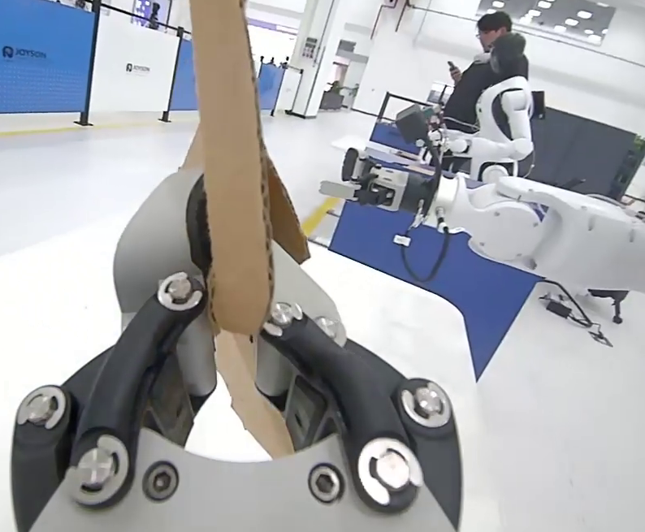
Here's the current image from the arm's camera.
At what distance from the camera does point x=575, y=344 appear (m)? around 2.67 m
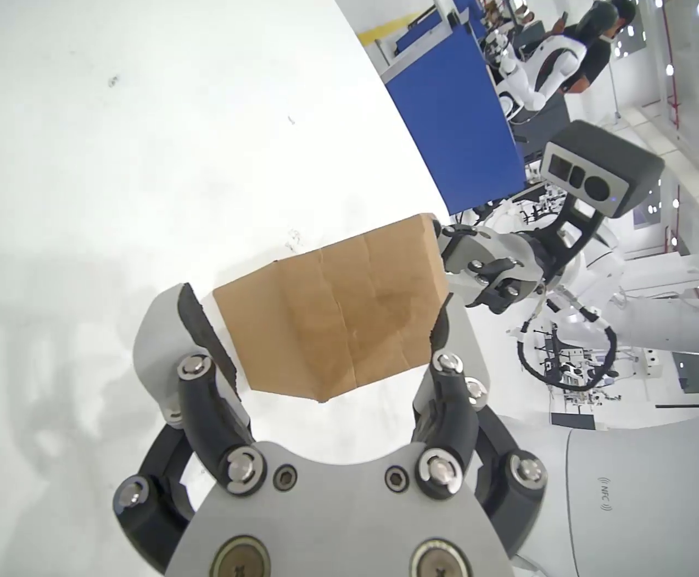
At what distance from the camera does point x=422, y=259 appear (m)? around 0.15 m
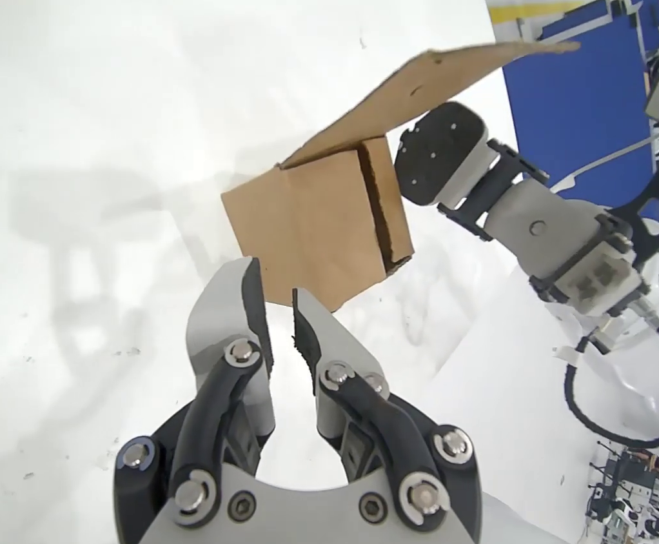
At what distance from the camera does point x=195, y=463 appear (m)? around 0.06 m
